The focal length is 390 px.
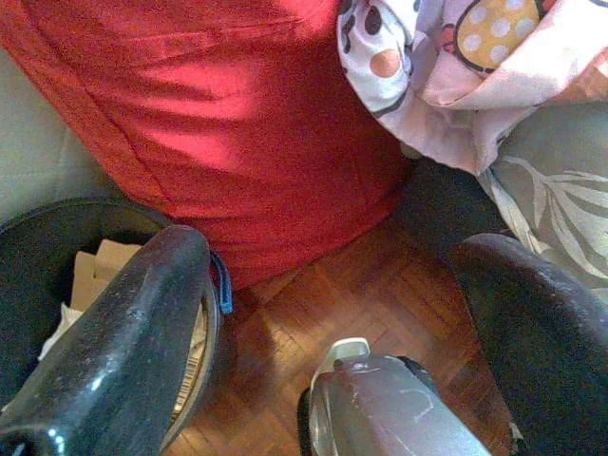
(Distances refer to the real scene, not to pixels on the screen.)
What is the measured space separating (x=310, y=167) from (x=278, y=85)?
0.447 feet

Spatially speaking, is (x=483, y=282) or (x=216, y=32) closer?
(x=483, y=282)

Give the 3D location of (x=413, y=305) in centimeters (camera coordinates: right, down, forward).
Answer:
(18.9, 13.1, 65.1)

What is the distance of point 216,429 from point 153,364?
1.963 feet

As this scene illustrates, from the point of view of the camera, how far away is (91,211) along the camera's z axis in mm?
454

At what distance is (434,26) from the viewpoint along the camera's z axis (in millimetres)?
324

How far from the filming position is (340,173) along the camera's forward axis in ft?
1.685

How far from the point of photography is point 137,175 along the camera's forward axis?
1.210ft

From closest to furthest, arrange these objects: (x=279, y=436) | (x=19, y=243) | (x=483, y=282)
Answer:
(x=483, y=282), (x=19, y=243), (x=279, y=436)

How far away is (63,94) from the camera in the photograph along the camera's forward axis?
0.267 meters

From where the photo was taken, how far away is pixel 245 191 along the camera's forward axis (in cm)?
43.3

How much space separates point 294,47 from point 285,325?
44.9cm

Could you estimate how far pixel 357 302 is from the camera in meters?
0.652

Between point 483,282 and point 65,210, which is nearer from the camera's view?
point 483,282

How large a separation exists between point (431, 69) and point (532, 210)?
0.197m

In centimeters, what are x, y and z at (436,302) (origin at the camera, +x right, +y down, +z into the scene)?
(22.8, 12.6, 65.3)

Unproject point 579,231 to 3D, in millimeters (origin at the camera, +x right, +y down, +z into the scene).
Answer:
(278, 3, 381)

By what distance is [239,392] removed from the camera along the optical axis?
0.602m

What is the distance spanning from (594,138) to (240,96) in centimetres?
30.5

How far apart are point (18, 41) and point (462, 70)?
31.1cm

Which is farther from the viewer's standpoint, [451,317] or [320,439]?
[451,317]

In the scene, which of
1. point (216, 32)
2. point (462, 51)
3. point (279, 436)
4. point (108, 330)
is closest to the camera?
point (108, 330)

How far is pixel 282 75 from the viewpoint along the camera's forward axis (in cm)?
33.3
